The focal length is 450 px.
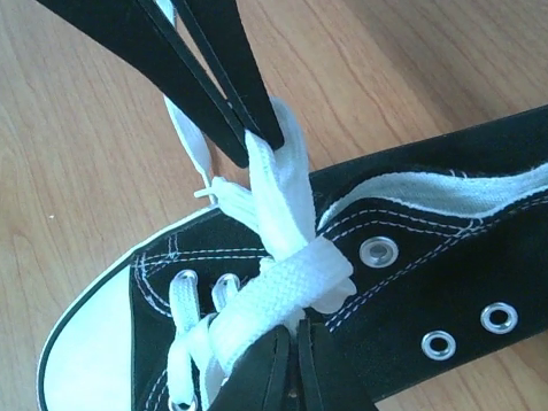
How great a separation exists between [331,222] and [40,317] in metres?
0.188

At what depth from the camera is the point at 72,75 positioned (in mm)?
273

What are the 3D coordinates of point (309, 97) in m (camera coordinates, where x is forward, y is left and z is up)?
(0.199, -0.016, 0.048)

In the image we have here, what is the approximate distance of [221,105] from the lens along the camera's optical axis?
0.098 m

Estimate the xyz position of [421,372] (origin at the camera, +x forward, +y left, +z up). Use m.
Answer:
(0.126, -0.041, -0.047)

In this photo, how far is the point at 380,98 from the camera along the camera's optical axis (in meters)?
0.184

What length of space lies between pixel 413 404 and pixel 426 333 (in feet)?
0.148

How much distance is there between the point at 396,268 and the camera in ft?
0.388

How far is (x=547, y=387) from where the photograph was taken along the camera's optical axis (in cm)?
13.8

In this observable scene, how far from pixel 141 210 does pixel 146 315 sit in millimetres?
74

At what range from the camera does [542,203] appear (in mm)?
112

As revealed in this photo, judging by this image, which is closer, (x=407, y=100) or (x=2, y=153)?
(x=407, y=100)

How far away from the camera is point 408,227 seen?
109 mm

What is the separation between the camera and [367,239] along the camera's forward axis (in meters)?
0.113

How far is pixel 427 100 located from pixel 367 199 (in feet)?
0.279

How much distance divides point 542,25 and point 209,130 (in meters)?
0.141

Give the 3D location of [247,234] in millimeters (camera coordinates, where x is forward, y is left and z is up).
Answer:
(165, 10, -10)

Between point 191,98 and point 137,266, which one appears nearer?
point 191,98

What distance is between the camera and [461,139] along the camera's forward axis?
0.137 meters

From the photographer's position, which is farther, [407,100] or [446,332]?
[407,100]

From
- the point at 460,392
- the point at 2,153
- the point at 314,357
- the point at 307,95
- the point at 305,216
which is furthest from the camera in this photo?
the point at 2,153

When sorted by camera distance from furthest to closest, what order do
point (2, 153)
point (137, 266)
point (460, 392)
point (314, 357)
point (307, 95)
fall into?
point (2, 153), point (307, 95), point (137, 266), point (460, 392), point (314, 357)

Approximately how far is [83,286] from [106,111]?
9.6 centimetres
